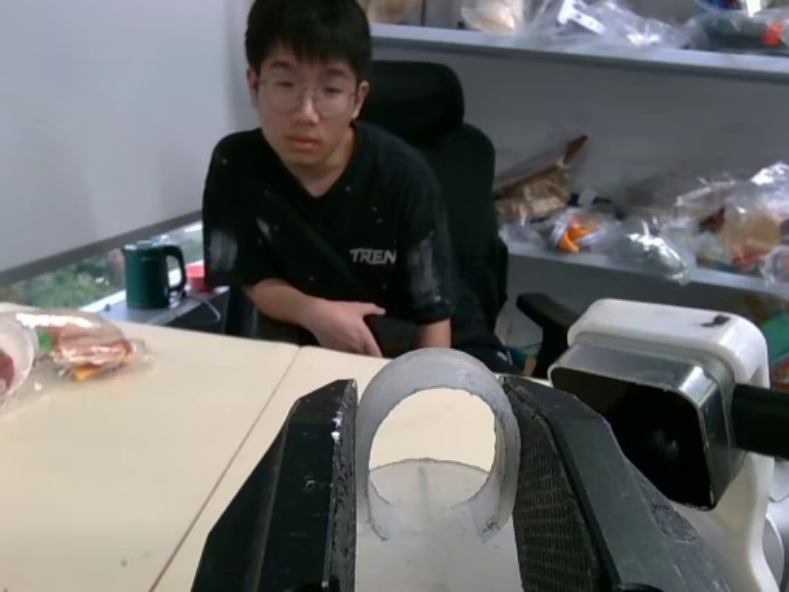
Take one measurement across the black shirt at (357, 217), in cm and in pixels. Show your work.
Physical size ≈ 42.1 cm
Edges: (205, 186), (445, 235)
Apparent size = √((445 - 205)² + (235 - 186)²) = 245 px
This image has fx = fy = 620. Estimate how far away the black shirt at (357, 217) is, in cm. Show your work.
Distance from the camera = focal length × physical size / apparent size = 620 × 42.1 / 245 = 106.5 cm
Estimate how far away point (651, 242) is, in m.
1.405
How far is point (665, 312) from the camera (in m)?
0.147
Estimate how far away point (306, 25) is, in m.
0.854
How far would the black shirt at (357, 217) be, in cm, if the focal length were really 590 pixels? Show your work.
Distance from the camera = focal length × physical size / apparent size = 590 × 42.1 / 245 = 101.4 cm
